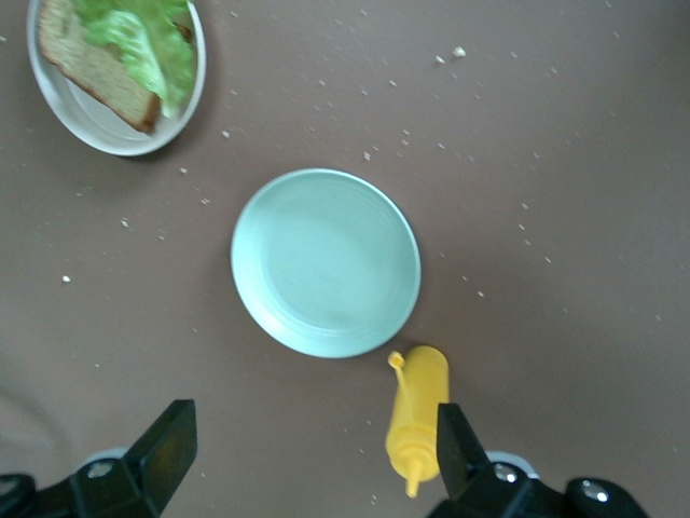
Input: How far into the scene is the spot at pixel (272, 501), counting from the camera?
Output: 555 mm
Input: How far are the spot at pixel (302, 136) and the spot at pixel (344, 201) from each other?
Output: 78 mm
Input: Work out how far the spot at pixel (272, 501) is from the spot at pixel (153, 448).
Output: 516 mm
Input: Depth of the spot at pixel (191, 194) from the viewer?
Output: 465 mm
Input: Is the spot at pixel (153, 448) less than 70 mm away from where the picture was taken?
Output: Nope
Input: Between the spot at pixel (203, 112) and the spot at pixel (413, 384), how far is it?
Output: 347 mm
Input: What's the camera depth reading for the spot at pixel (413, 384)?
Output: 376 mm
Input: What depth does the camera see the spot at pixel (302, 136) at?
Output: 420 mm
